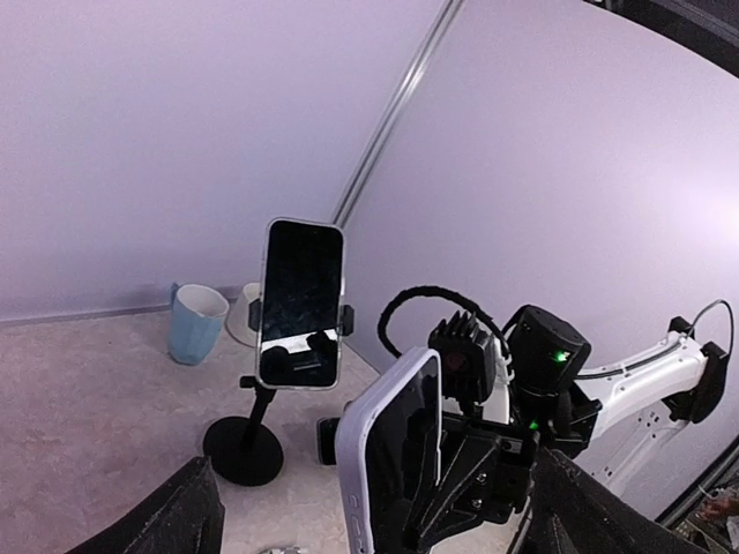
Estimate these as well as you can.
The distance between the camera and the point at (643, 458) comes out to 44cm.
The distance between the lens and the point at (164, 118) is 52cm.
Measured from the camera, the point at (77, 100) is 40cm away.
From the camera's viewpoint, the farther of the point at (403, 376) and the point at (404, 79) is the point at (404, 79).
The estimated depth of the point at (54, 319) from the camera is 52cm.
The Euclidean distance from the point at (54, 319) to the point at (404, 79) measures 87cm.
The z-distance from the camera to the point at (402, 433) is 15cm.
